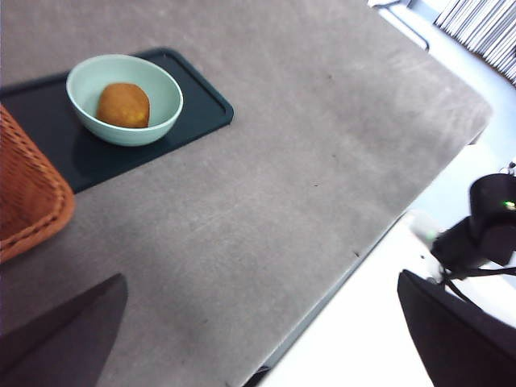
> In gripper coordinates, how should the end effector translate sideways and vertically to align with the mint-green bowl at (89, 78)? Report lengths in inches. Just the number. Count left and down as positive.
(7.9, -1.9)
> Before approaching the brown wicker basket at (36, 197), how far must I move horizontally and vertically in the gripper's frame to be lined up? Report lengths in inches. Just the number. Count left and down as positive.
(8.0, 1.8)
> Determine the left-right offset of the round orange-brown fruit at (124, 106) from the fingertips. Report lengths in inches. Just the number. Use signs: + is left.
6.1
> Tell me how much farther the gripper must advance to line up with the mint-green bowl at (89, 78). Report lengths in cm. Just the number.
33.7
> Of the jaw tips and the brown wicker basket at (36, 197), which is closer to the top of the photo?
the brown wicker basket at (36, 197)
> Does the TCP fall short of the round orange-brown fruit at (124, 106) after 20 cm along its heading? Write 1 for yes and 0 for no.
1
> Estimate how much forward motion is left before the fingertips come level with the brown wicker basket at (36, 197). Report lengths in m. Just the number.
0.200
